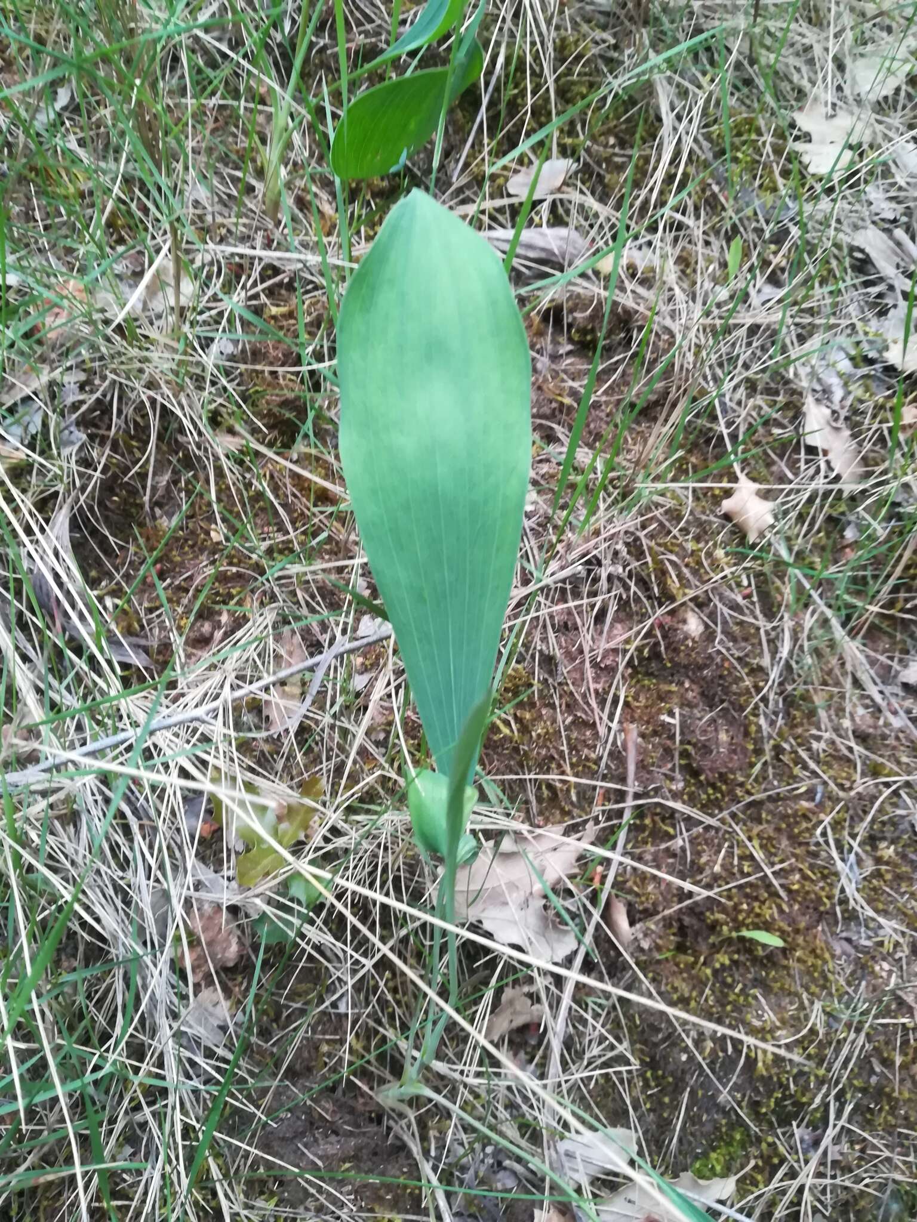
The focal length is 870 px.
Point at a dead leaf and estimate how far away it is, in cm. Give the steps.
Location: (521, 891)
Edge pixels: (501, 943), (544, 832)
Size in pixels = sqrt((544 - 501)^2 + (943 - 832)^2) = 119 px
Actual size: about 4.2 cm
Depth = focal length * actual size / size in pixels = 870 * 4.2 / 119 = 30.7 cm
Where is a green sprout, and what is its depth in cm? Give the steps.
Location: (436, 490)
Edge pixels: (429, 197), (429, 1052)
Size in pixels = 1052 - 197 = 855 px
Actual size: about 19.3 cm
Depth = focal length * actual size / size in pixels = 870 * 19.3 / 855 = 19.6 cm
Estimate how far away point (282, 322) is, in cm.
35.8
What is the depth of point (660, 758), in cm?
32.7
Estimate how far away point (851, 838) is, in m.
0.325
